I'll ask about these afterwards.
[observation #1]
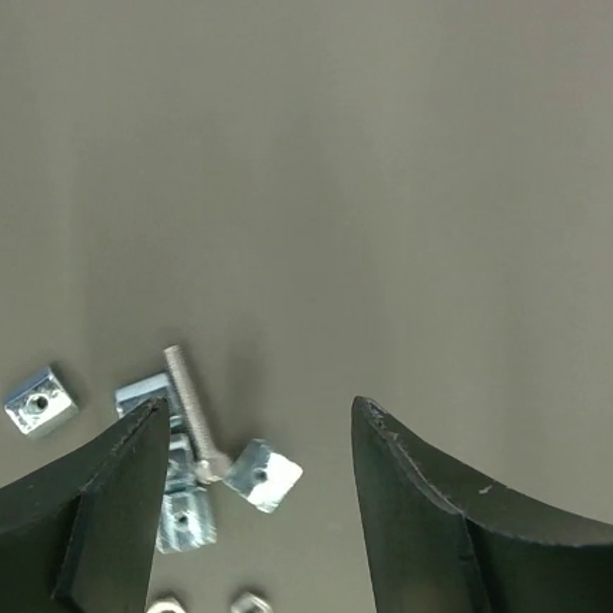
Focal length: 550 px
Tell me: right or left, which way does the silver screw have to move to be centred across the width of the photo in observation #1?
Right.
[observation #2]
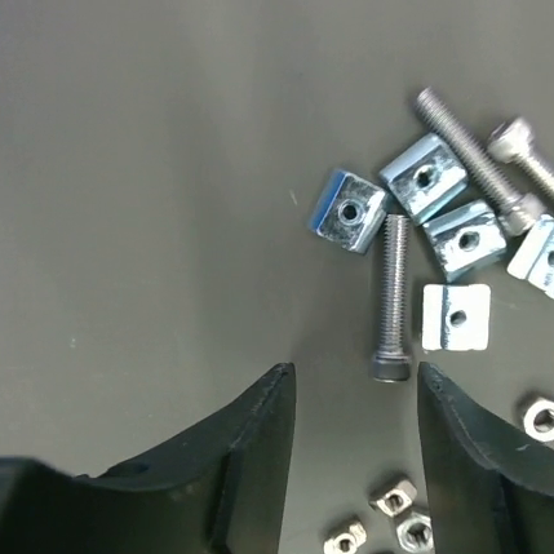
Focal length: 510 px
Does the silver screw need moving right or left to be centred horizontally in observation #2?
Left.
